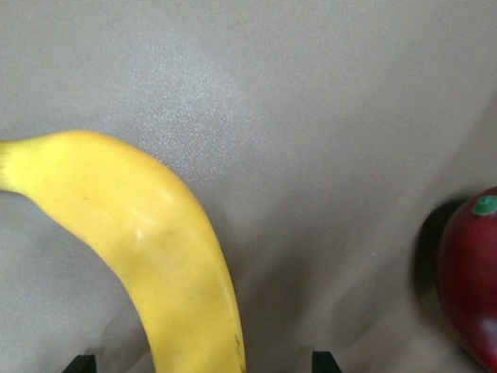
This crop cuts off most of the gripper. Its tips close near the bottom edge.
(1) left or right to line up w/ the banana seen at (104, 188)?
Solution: left
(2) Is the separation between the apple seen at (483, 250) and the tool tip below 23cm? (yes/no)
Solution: yes
